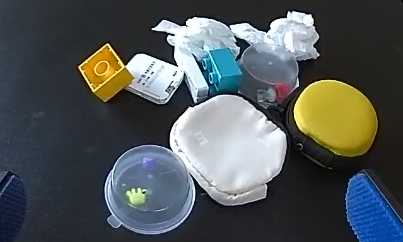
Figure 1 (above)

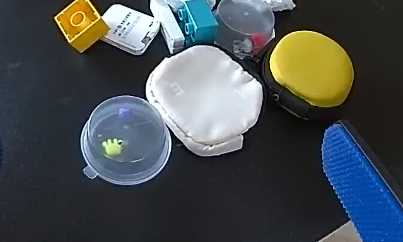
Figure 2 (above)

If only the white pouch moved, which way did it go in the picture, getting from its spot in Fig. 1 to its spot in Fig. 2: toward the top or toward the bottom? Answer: toward the top
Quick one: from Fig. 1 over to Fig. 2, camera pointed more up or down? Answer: down
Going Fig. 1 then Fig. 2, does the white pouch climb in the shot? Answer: yes
